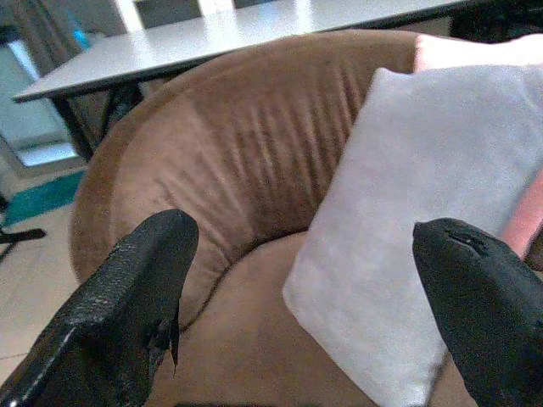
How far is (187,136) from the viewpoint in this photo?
2.065 feet

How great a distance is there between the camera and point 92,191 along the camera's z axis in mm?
543

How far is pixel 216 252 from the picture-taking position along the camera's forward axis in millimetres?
672

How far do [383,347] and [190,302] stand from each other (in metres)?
0.34

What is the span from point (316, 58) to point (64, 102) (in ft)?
2.03

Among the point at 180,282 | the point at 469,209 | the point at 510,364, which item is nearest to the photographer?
the point at 510,364

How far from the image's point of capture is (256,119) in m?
0.67

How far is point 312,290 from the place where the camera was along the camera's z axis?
48.2 centimetres

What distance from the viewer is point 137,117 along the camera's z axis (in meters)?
0.63

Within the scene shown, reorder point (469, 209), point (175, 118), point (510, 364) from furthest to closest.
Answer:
point (175, 118)
point (469, 209)
point (510, 364)

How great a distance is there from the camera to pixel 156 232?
0.08m

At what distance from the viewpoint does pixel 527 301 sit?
0.211 ft

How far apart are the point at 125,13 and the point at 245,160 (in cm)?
100.2

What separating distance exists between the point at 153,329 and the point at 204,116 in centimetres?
61.8

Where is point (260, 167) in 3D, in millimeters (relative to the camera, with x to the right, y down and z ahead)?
(-34, -73, 681)

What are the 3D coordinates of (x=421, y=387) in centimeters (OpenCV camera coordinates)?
(17.0, 21.6, 40.7)

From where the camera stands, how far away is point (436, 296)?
0.287 ft

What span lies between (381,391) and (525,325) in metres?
0.41

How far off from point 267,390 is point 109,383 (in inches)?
19.10

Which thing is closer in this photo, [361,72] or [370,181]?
[370,181]

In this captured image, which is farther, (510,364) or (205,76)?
(205,76)

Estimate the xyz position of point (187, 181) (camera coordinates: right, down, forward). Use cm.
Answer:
(-16.1, -4.1, 61.7)
